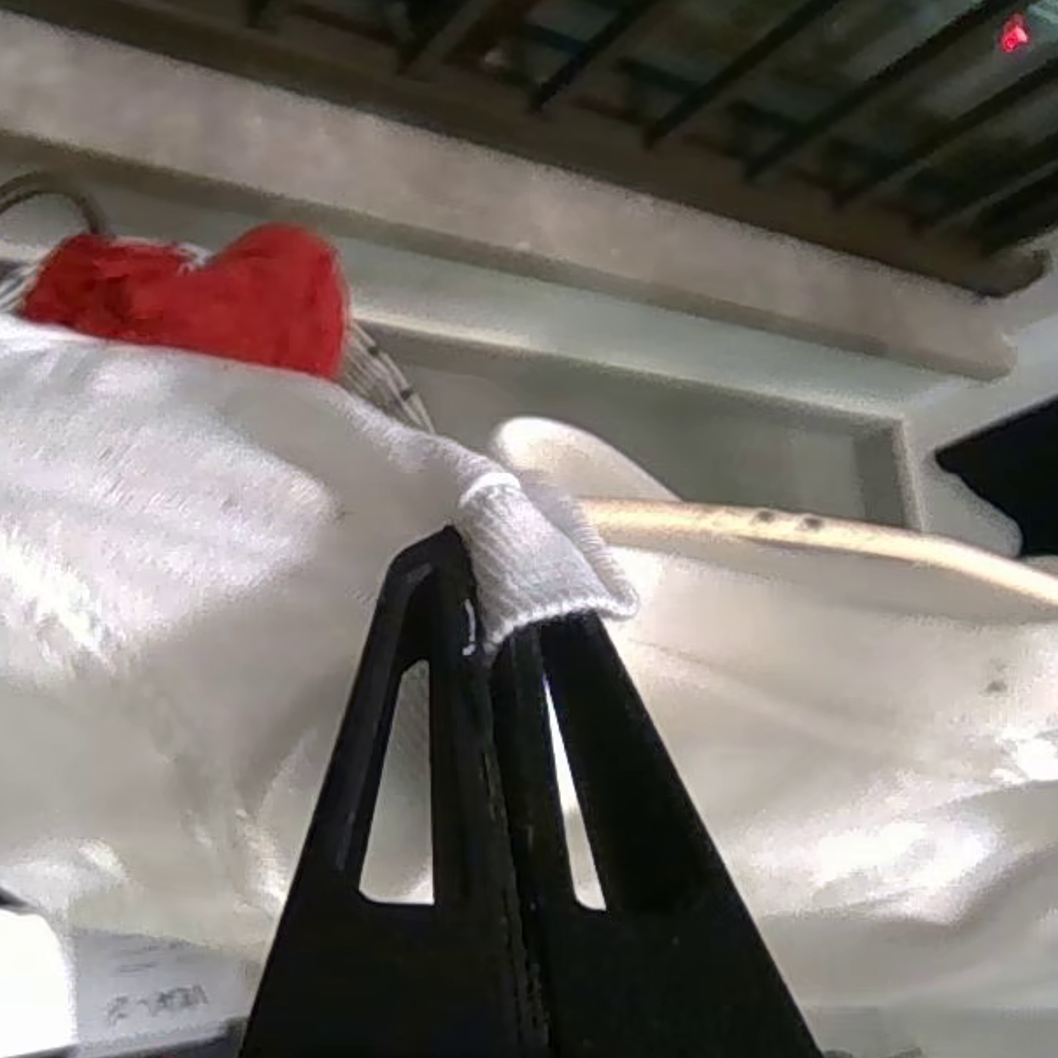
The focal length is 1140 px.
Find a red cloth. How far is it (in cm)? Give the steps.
Position in the image: (253, 307)
Endpoints: (51, 255), (346, 309)
Span in the image = sqrt((346 - 51)**2 + (309 - 255)**2) = 300 px
Physical span ~ 19.2 cm
Depth = focal length * physical span / span in the image = 1140 * 19.2 / 300 = 73.0 cm
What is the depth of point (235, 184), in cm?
87.8
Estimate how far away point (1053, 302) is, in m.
1.34
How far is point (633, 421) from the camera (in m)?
1.44
